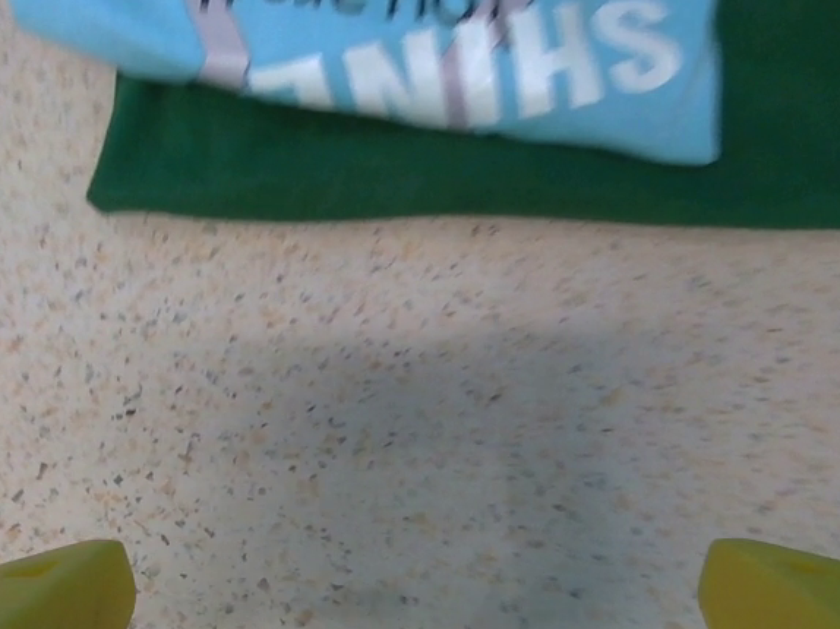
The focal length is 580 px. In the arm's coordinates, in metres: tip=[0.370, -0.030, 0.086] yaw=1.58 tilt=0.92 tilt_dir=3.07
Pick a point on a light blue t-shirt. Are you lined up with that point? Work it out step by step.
Light blue t-shirt: pixel (606, 73)
Where the gripper would land, going straight down: (388, 598)
Error right in the picture ≈ 0.068 m
Error up in the picture ≈ 0.157 m
Picture right, in the arm's axes = (cos(yaw), sin(yaw)) = (cos(1.58), sin(1.58)) = (-0.009, 1.000)
Picture up, in the arm's axes = (-sin(yaw), cos(yaw)) = (-1.000, -0.009)
Move = error right × picture right + error up × picture up = 0.068 × (-0.009, 1.000) + 0.157 × (-1.000, -0.009) = (-0.158, 0.067) m
Goal = tip + move = (0.370, -0.030) + (-0.158, 0.067) = (0.212, 0.037) m
Distance to move = √((-0.158)² + 0.067²) = 0.172 m
Lined up (within 0.02 m)? 0.172 ≥ 0.02, so no
